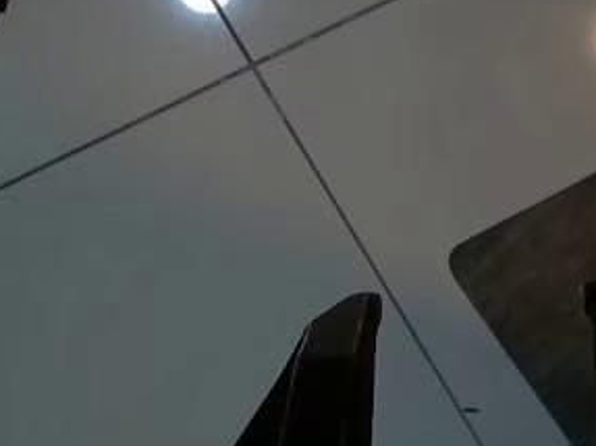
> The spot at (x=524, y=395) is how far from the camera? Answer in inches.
31.0
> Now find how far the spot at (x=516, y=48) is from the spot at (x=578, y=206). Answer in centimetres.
15.0
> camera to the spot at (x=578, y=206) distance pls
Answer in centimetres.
67.6
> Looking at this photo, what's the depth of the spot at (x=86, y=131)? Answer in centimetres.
68.1
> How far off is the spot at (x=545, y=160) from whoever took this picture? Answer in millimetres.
659
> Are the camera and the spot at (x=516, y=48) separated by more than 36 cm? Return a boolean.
true
